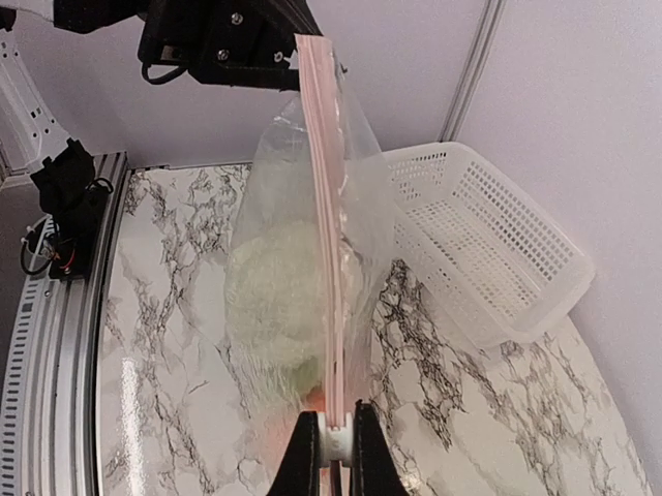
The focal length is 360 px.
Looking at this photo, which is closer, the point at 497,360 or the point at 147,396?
the point at 147,396

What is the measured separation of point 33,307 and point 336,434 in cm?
50.6

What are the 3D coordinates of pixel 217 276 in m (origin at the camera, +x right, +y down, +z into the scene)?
(-0.143, 0.043, 0.472)

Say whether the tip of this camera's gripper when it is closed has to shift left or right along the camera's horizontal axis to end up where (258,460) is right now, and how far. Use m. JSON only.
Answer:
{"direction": "left", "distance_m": 0.068}

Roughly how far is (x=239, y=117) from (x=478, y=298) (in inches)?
21.54

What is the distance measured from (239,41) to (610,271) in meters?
0.589

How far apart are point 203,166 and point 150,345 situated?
365 mm

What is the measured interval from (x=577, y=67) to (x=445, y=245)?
39.8 centimetres

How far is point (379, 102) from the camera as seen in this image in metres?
0.715

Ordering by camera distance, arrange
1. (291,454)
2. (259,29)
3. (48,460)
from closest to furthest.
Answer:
(291,454) < (259,29) < (48,460)

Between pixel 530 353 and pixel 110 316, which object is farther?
pixel 530 353

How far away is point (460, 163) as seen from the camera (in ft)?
2.028

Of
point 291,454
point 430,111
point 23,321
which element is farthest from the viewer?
point 430,111

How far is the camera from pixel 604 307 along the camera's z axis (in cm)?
44.8

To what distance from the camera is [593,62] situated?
0.412 meters

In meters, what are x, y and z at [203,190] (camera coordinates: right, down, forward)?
(-0.205, -0.094, 0.586)

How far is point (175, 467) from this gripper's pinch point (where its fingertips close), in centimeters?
31.0

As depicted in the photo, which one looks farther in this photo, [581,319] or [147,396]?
[581,319]

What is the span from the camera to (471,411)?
383 mm

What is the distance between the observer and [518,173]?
0.621m

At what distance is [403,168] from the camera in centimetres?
58.0

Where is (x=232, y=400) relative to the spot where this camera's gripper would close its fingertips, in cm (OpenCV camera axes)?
(-10.1, 12.0, 26.7)

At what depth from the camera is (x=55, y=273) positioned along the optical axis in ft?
1.357

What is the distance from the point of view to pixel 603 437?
356 millimetres

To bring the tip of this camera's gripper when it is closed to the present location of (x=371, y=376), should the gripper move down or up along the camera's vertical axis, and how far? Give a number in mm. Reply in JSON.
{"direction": "down", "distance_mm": 105}

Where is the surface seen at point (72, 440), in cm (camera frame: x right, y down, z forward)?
(-27.5, 21.6, 28.5)

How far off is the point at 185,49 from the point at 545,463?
55.8 centimetres
